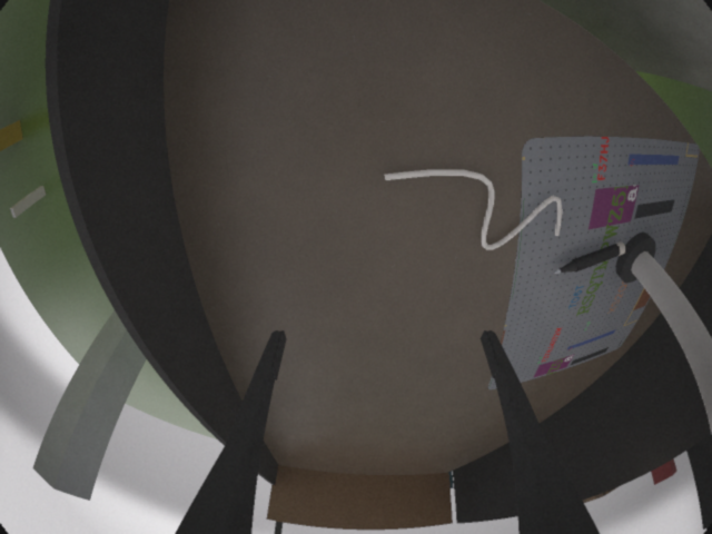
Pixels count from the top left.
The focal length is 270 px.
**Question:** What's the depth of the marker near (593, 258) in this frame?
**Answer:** 27.4cm

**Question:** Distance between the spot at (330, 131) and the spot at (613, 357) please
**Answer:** 84.9cm

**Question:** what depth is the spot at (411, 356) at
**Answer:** 43.2cm

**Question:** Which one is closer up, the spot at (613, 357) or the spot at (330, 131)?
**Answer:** The spot at (330, 131)

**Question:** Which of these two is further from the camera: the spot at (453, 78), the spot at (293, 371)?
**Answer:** The spot at (293, 371)

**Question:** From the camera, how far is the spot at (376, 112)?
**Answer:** 21.3cm

